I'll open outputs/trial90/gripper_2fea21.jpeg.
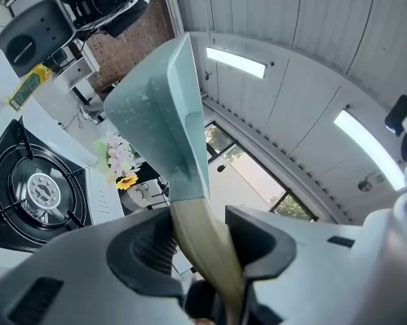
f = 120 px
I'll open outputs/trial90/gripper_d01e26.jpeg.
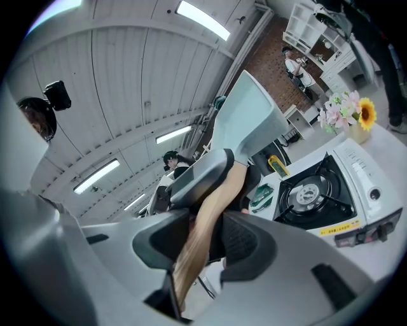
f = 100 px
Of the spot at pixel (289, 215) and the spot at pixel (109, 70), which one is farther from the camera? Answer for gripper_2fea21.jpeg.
the spot at pixel (289, 215)
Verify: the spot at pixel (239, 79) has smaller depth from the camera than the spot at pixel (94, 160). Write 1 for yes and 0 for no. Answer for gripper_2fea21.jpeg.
0
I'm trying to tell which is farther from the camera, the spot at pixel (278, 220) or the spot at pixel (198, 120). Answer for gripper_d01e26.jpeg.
the spot at pixel (198, 120)
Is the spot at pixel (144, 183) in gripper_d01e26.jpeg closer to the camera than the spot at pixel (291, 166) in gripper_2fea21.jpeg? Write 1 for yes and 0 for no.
0
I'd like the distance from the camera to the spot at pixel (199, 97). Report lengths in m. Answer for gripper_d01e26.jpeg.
2.73m
